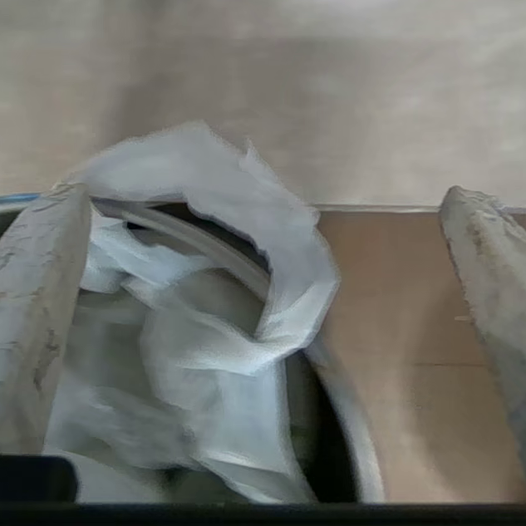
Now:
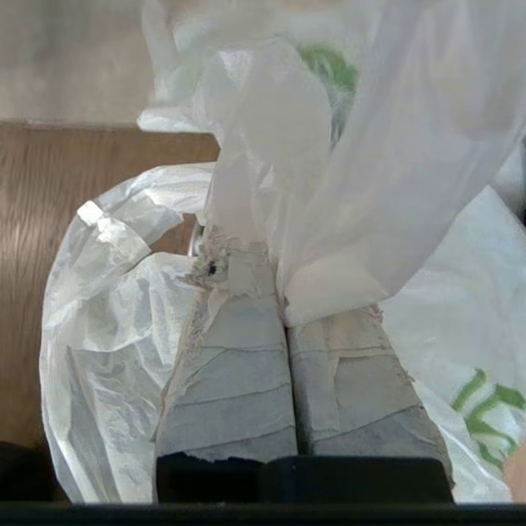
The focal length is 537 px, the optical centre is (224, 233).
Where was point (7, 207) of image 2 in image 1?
out of view
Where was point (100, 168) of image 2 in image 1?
out of view
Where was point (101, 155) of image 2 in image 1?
out of view
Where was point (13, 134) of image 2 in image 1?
out of view
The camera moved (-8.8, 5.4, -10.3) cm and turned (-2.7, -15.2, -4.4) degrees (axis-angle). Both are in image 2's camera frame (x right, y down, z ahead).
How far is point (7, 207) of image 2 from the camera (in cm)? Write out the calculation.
Same point in image 1: out of view, so can't triangulate
Depth ≈ 70.5 cm
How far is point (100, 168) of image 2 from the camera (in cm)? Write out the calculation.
Same point in image 1: out of view, so can't triangulate
Depth ≈ 65.9 cm
